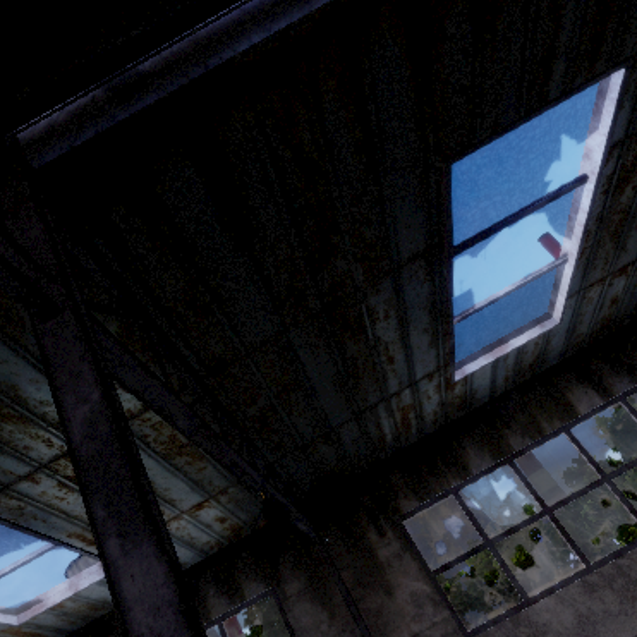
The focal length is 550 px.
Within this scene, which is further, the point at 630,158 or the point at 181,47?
the point at 630,158

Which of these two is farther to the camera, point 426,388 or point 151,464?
point 426,388

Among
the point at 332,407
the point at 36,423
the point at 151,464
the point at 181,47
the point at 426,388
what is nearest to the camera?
the point at 181,47

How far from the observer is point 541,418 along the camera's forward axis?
394 inches

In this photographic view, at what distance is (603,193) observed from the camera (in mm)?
7133

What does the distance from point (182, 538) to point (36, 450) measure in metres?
3.90

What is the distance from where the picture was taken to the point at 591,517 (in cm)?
2586

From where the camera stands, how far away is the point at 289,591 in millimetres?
9129

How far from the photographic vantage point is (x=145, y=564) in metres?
1.96

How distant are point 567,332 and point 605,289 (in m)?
0.92

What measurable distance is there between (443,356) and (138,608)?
683 centimetres

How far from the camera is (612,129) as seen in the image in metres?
6.26

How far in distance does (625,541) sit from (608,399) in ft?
58.8

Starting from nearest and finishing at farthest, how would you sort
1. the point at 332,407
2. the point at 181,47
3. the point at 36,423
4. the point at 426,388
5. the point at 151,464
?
the point at 181,47
the point at 36,423
the point at 151,464
the point at 332,407
the point at 426,388

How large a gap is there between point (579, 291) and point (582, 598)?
4.68 metres

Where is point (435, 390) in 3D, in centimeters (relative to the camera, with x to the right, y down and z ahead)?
(181, 121, 896)

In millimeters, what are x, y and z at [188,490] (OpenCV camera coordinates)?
(-1897, 2497, 7553)

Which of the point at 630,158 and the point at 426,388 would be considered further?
the point at 426,388

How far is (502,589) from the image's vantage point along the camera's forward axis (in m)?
26.2

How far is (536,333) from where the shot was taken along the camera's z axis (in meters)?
9.11

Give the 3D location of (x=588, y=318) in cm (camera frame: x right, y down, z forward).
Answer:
(439, 7, 966)

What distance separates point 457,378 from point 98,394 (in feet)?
24.0

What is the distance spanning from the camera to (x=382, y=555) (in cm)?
923
